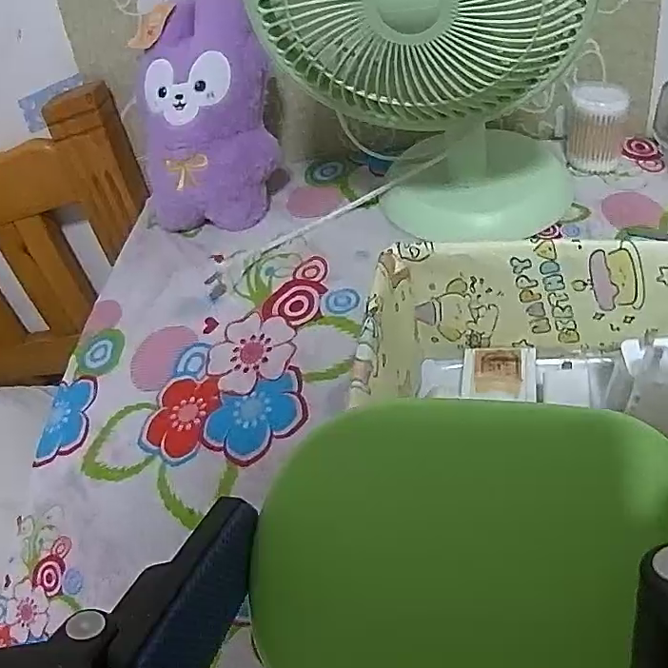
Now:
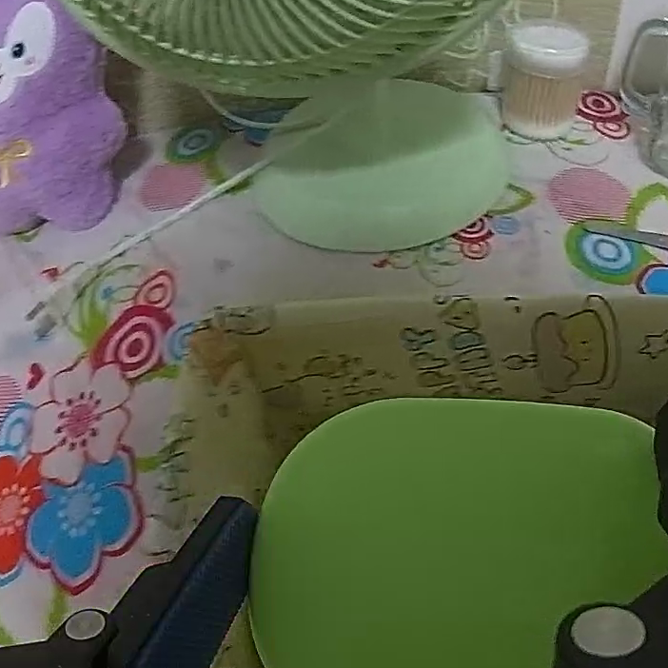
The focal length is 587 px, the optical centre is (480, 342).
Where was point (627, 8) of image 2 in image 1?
[658, 69]
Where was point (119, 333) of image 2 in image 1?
[283, 296]
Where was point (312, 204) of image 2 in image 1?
[430, 213]
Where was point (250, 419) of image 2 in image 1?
[409, 322]
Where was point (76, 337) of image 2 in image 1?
[246, 299]
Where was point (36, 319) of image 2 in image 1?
[211, 285]
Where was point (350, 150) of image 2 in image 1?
[457, 176]
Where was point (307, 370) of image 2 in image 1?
[448, 289]
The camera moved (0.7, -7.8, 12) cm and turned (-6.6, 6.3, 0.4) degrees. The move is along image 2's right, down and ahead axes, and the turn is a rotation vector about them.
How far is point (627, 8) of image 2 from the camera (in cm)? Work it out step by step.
Same point in image 1: (658, 69)
Lens distortion: too large to triangulate
Estimated depth ≈ 41.1 cm
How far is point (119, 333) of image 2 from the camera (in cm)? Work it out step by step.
Same point in image 1: (283, 296)
Lens distortion: too large to triangulate
Estimated depth ≈ 29.3 cm
